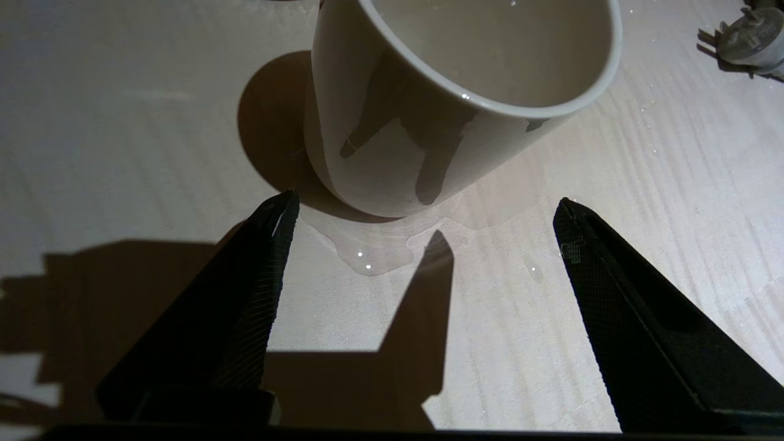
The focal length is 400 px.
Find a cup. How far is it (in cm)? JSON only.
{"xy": [453, 105], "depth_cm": 8.6}
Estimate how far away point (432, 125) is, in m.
0.094
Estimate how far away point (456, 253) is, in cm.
19.5
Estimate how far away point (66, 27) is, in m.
0.168
